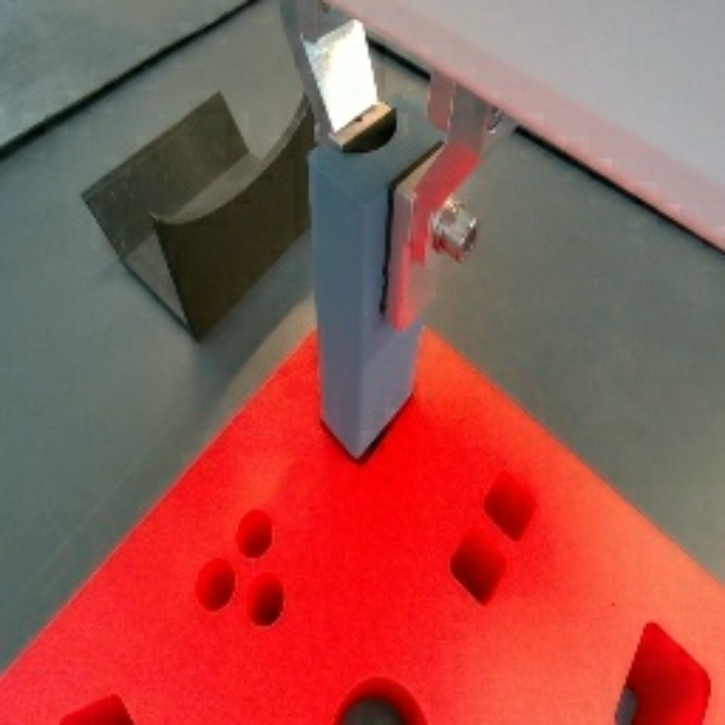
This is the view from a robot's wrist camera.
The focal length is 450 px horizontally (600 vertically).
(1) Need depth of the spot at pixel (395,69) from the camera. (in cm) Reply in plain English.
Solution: The z-distance from the camera to the spot at pixel (395,69) is 42.1 centimeters.
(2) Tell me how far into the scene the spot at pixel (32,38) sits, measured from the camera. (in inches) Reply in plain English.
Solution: In camera coordinates, the spot at pixel (32,38) has a depth of 14.3 inches.
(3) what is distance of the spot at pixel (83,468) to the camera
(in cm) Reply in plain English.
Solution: The camera is separated from the spot at pixel (83,468) by 24.3 centimeters.
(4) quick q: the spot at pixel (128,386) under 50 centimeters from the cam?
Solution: Yep
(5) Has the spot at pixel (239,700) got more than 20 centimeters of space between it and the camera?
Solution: Nope
